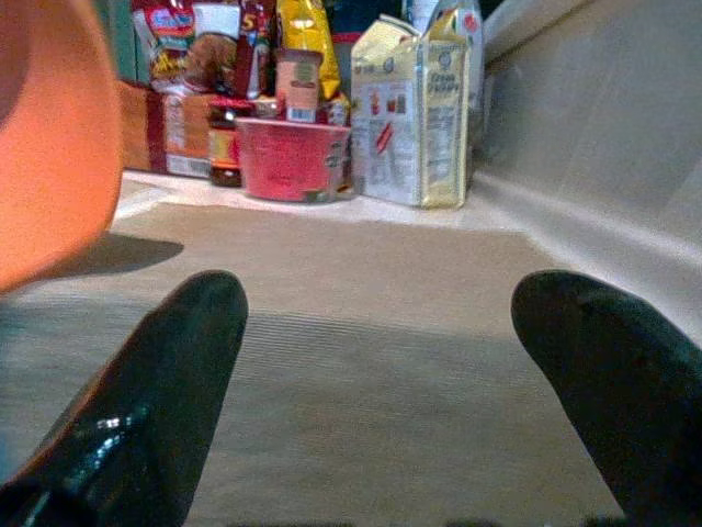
Operator: Point to the tan placemat.
Robot: (363,298)
Operator: Point to a red tub.
Robot: (290,160)
Operator: The carton near (411,110) is how far from the camera? Roughly is fine. Spell it out.
Robot: Forty-seven centimetres.
